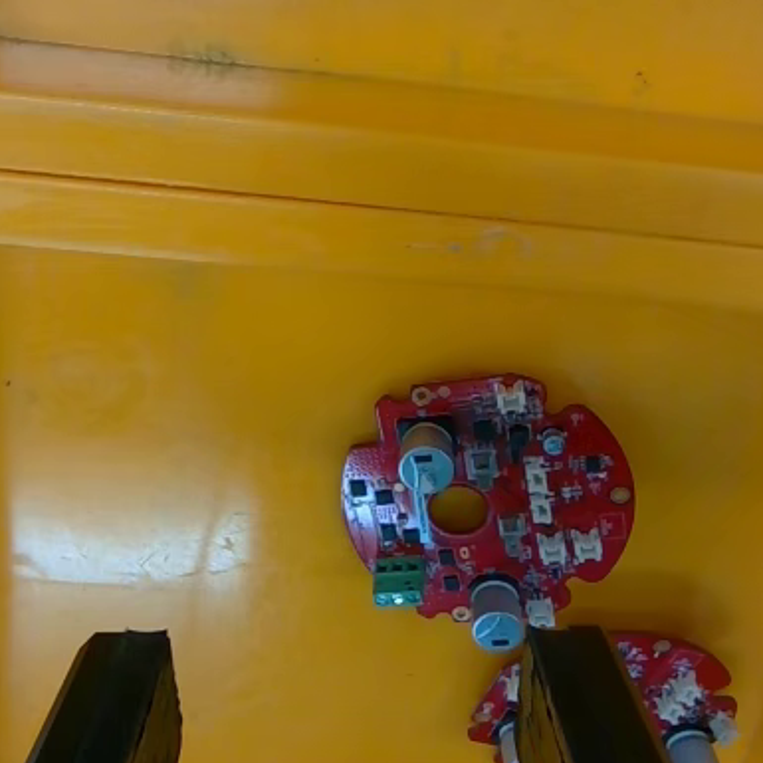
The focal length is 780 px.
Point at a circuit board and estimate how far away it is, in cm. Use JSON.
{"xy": [551, 500], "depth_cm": 24.2}
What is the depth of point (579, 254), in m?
0.161
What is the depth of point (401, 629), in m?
0.275
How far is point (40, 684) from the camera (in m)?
0.279
